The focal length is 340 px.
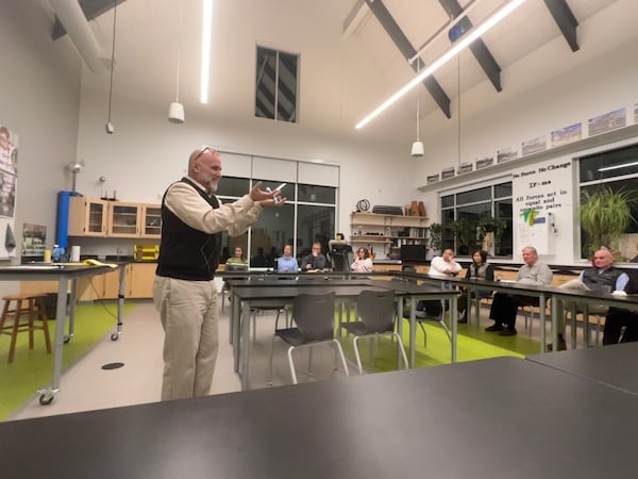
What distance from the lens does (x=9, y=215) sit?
3.97 m

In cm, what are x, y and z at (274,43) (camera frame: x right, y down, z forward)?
(-86, -383, 667)

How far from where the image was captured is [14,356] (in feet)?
9.74

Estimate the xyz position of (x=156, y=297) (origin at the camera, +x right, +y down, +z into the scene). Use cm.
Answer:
(-76, 27, 160)

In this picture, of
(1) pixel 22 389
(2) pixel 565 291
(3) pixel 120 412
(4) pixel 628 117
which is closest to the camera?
(3) pixel 120 412

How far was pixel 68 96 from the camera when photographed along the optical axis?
5.65 metres

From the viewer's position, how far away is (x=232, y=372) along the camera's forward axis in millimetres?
2809

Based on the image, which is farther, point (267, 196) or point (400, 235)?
point (400, 235)

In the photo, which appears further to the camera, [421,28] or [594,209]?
[421,28]

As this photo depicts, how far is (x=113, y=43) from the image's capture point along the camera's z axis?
5777 mm

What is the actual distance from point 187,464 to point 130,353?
3.26 m

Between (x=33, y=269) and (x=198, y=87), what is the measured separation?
17.9 feet

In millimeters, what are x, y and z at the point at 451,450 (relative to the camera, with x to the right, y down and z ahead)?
(199, 318, 514)

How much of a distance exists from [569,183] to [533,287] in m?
2.98

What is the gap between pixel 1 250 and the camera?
149 inches

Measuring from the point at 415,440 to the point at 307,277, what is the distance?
3.91 metres

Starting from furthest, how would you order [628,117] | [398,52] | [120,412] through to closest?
[398,52], [628,117], [120,412]

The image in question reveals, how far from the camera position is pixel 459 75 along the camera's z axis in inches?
273

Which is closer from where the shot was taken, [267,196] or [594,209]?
[267,196]

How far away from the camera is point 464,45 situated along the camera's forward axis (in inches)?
149

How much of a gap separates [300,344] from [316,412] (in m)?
1.67

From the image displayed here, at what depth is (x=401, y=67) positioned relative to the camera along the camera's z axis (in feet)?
23.7

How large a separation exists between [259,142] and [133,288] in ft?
12.8
